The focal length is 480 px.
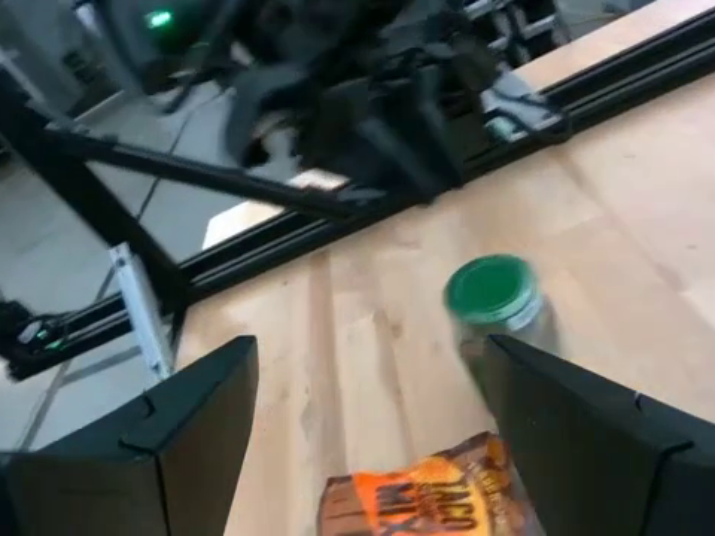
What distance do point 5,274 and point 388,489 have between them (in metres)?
4.039

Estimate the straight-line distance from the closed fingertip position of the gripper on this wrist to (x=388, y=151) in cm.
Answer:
17.1

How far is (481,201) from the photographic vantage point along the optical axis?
1.509ft

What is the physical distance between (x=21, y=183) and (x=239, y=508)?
237.97 inches

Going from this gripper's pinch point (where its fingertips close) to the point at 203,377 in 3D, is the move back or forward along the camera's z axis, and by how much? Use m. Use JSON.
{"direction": "back", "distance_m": 0.031}

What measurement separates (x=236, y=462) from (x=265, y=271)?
1.495ft

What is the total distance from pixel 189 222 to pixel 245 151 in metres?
2.632

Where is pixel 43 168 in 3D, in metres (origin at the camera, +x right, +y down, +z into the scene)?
(-0.290, -0.092, 0.424)

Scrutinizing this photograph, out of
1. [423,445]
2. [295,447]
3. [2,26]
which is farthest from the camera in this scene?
[2,26]

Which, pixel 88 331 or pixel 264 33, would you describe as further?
pixel 88 331

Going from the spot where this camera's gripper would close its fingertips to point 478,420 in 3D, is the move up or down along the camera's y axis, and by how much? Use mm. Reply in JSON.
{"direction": "down", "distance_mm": 77}

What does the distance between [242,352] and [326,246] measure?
1.410 ft

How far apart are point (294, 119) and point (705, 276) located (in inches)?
10.62

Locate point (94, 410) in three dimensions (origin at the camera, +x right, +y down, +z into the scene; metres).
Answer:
(-1.105, 0.598, 1.934)

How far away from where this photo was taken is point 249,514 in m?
0.326

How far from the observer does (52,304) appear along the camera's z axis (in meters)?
2.677

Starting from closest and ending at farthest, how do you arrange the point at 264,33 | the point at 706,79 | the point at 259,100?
1. the point at 259,100
2. the point at 264,33
3. the point at 706,79

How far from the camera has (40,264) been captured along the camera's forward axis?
10.504 ft

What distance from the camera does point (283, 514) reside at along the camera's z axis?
1.036 ft

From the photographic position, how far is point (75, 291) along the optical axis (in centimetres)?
268.2

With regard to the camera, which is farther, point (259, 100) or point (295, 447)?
point (295, 447)

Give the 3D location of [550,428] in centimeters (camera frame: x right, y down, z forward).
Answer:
(3.2, 2.7, 8.2)

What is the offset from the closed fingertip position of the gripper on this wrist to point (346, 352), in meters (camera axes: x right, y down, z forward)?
(-0.012, 0.050, 0.288)

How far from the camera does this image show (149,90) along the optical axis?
0.255 m

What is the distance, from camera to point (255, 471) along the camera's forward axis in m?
0.350

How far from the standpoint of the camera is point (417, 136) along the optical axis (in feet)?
0.977

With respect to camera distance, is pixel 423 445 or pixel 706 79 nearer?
pixel 423 445
